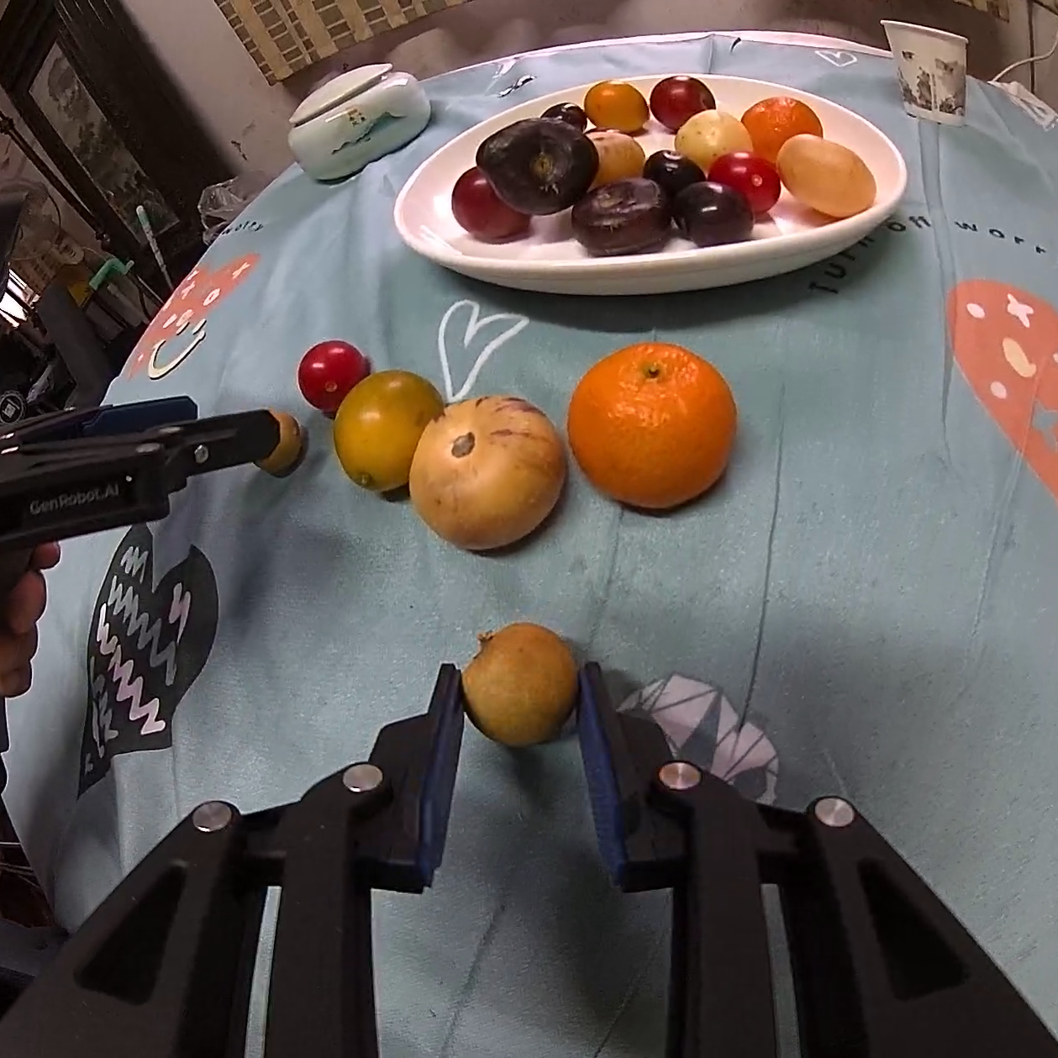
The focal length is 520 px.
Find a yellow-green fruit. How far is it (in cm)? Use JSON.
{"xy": [387, 429], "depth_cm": 15.2}
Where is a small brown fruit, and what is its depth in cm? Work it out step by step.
Position in the image: (522, 683)
Edge pixels: (499, 743), (539, 624)
Span in the image = √((539 − 499)² + (743 − 624)²) = 126 px
Actual span ≈ 2.8 cm
Distance = focal length × actual span / span in the image = 520 × 2.8 / 126 = 11.6 cm
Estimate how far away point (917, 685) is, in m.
0.100
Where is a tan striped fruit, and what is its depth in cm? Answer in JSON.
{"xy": [488, 476], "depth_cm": 13.2}
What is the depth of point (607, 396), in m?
0.122
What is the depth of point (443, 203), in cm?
23.0
